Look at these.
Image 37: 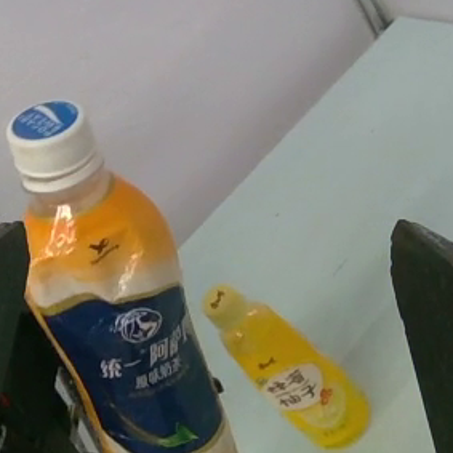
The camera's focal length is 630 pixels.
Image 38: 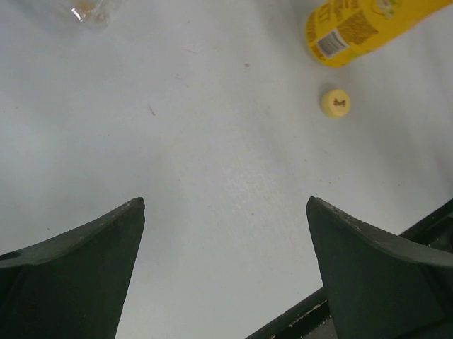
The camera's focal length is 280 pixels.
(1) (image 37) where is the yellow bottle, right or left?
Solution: right
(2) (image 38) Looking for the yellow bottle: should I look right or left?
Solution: right
